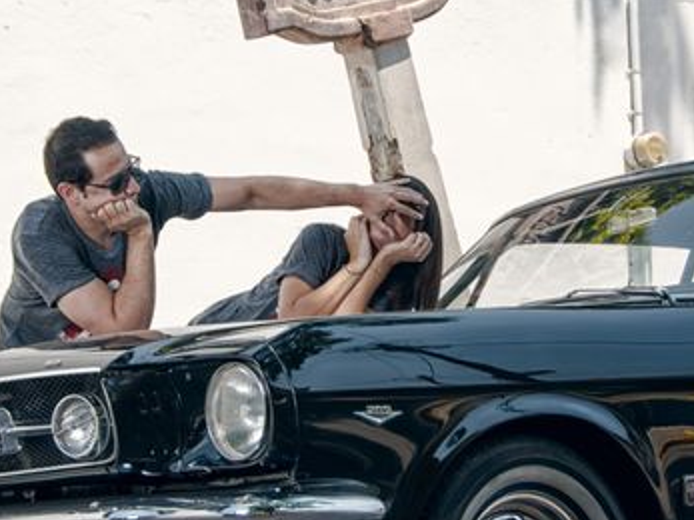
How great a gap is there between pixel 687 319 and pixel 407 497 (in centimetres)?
103

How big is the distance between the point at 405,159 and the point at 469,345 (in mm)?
4015

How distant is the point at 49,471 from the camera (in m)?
4.66

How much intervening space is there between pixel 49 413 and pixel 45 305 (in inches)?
68.8

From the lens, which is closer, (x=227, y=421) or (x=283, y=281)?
(x=227, y=421)

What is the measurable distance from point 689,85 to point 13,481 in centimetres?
806

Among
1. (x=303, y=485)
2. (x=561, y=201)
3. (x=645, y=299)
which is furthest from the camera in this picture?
(x=561, y=201)

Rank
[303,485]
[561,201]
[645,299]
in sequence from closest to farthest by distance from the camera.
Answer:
[303,485] < [645,299] < [561,201]

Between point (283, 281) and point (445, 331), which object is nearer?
point (445, 331)

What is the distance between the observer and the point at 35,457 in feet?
15.5

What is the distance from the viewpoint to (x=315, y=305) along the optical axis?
6841 millimetres

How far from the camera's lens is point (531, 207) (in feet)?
21.1

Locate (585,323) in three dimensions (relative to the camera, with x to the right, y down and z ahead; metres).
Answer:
(0.56, 0.15, 4.90)

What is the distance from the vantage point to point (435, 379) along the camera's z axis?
4.53m

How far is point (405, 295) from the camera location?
6721mm

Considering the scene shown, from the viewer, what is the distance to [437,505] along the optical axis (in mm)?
4499

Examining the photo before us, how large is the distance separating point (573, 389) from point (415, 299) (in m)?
1.97

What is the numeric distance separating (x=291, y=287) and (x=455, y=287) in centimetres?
90

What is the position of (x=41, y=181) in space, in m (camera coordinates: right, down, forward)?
(-1.34, -0.35, 9.12)

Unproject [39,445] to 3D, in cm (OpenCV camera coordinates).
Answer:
(-70, 42, 473)

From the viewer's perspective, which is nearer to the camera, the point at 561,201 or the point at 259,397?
the point at 259,397

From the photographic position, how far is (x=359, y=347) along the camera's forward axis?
4.50 meters

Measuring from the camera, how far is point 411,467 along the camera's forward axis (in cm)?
445
